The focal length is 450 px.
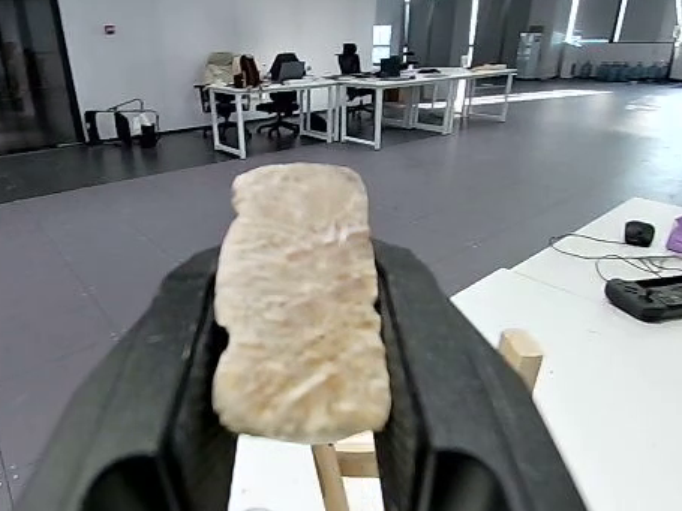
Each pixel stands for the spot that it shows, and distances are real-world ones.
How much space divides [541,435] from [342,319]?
28mm

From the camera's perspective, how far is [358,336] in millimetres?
64

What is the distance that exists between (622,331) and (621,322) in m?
0.027

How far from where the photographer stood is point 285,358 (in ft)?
0.208

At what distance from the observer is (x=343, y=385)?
64 millimetres

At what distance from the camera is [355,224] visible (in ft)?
0.241

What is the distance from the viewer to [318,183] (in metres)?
0.080

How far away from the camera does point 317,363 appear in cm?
6.4

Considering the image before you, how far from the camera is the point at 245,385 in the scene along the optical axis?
6.3cm

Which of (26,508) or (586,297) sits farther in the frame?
(586,297)

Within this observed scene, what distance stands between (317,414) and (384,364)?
1.2 cm

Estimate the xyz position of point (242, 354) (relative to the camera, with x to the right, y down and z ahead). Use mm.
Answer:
(-14, 14, 63)

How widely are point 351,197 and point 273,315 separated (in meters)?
0.026

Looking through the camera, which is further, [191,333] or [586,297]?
[586,297]

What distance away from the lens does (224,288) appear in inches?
2.63

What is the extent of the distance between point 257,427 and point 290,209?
34 millimetres

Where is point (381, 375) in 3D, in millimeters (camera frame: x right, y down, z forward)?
(6, 17, 64)

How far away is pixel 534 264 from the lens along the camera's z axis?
970mm

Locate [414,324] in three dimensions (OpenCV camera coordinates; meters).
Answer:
(0.010, 0.009, 0.062)
